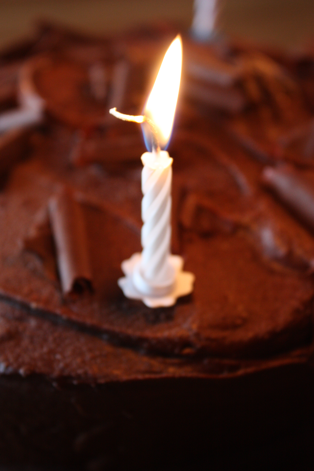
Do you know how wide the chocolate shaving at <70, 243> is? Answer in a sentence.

My estimate is 0.006 m.

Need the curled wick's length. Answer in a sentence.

It measures roughly 0.010 m.

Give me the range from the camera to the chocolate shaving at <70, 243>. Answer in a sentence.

It's 0.146 m away.

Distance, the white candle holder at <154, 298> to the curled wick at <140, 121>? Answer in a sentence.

They're about 0.038 m apart.

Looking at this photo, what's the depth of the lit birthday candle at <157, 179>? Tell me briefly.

About 0.125 m.

